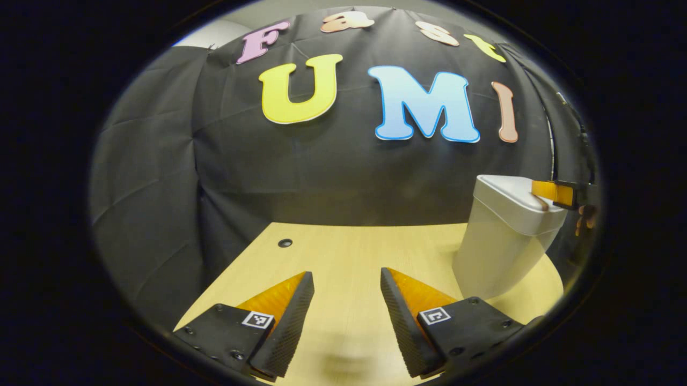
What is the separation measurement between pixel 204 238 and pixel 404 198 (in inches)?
41.49

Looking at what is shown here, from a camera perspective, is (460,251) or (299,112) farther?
(299,112)

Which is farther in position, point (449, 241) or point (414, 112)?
point (449, 241)

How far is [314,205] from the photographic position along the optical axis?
0.670 m

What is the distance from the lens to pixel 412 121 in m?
0.473

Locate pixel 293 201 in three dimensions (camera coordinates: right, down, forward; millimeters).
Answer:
(-207, 19, 683)

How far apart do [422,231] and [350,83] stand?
0.674 meters

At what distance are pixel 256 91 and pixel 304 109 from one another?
0.860 ft

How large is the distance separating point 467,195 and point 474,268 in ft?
1.198

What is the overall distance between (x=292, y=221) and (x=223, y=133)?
1.916 ft

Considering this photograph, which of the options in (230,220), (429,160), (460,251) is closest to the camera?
(460,251)

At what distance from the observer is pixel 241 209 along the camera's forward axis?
76.3 centimetres

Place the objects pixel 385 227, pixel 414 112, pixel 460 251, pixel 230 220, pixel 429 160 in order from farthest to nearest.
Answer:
1. pixel 230 220
2. pixel 385 227
3. pixel 429 160
4. pixel 414 112
5. pixel 460 251

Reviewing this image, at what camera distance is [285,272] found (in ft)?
1.463

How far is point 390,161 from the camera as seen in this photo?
1.786ft

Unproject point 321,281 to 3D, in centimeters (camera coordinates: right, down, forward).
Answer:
(-6.0, 26.0, 41.5)

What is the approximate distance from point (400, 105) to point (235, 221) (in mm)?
982

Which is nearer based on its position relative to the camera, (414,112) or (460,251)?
(460,251)

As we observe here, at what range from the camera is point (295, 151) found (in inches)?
23.29

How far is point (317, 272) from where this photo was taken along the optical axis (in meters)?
0.453

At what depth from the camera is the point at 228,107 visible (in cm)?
54.7

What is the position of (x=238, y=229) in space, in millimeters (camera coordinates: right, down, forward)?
(-595, 203, 830)

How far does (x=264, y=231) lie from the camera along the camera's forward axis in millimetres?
672
